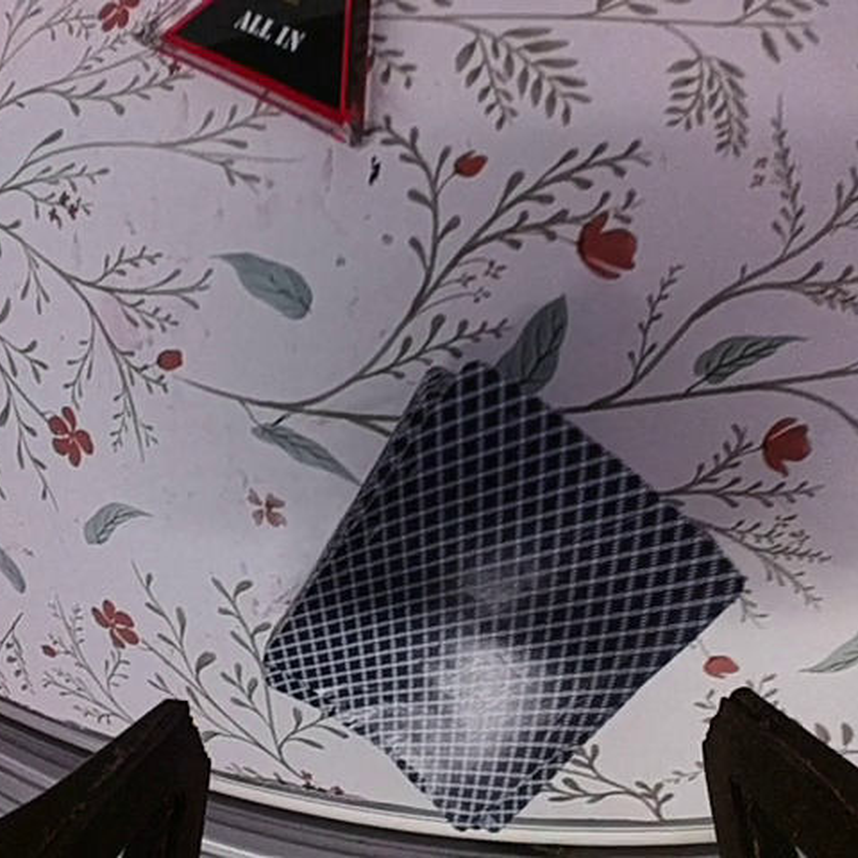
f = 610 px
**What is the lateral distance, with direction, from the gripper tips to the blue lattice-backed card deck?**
right: 0.4 inches

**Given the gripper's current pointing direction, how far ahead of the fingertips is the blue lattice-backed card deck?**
0.9 inches

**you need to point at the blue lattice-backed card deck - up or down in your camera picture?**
up

